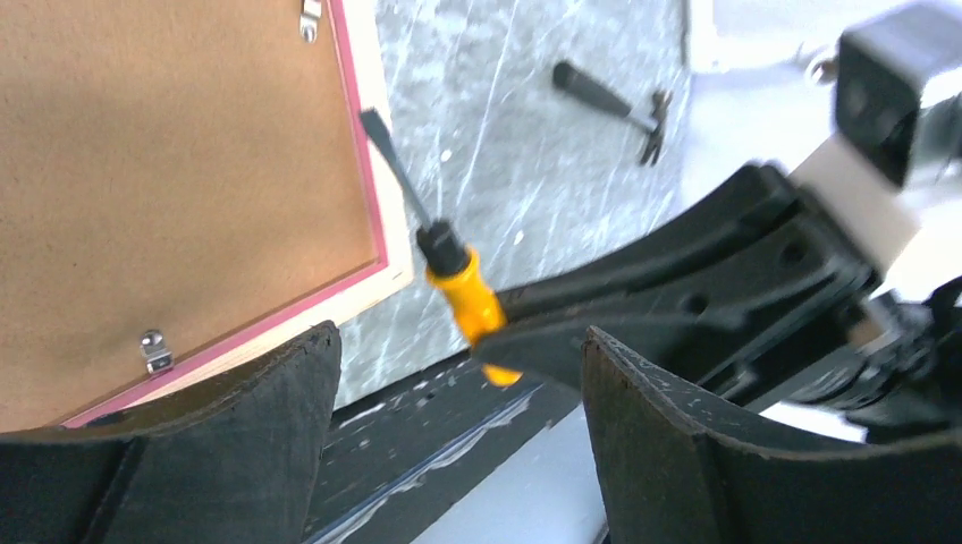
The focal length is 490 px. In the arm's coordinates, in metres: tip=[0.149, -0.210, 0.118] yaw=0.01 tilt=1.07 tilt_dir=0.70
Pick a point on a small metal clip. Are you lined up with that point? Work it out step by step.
Small metal clip: pixel (154, 351)
Going straight down, the gripper lands at: (270, 274)
Gap right in the image ≈ -0.048 m
Gap up in the image ≈ -0.018 m
Image right, in the arm's axes = (cos(yaw), sin(yaw)) = (cos(0.01), sin(0.01)) = (1.000, 0.010)
Image up, in the arm's axes = (-sin(yaw), cos(yaw)) = (-0.010, 1.000)
Move = gap right · image right + gap up · image up = -0.048 · (1.000, 0.010) + (-0.018) · (-0.010, 1.000) = (-0.048, -0.018) m
New position = tip + move = (0.149, -0.210) + (-0.048, -0.018) = (0.101, -0.228) m
Distance to move = √((-0.048)² + (-0.018)²) = 0.051 m
Lined up (within 0.02 m)? 0.051 ≥ 0.02, so no
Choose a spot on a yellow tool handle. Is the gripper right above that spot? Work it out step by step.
Yellow tool handle: pixel (472, 299)
Going straight down, the gripper lands at: (270, 274)
Gap right in the image ≈ 0.022 m
Gap up in the image ≈ 0.002 m
Image right, in the arm's axes = (cos(yaw), sin(yaw)) = (cos(0.01), sin(0.01)) = (1.000, 0.010)
Image up, in the arm's axes = (-sin(yaw), cos(yaw)) = (-0.010, 1.000)
Move = gap right · image right + gap up · image up = 0.022 · (1.000, 0.010) + 0.002 · (-0.010, 1.000) = (0.022, 0.002) m
New position = tip + move = (0.149, -0.210) + (0.022, 0.002) = (0.171, -0.208) m
Distance to move = √(0.022² + 0.002²) = 0.022 m
Lined up (within 0.02 m)? 0.022 ≥ 0.02, so no
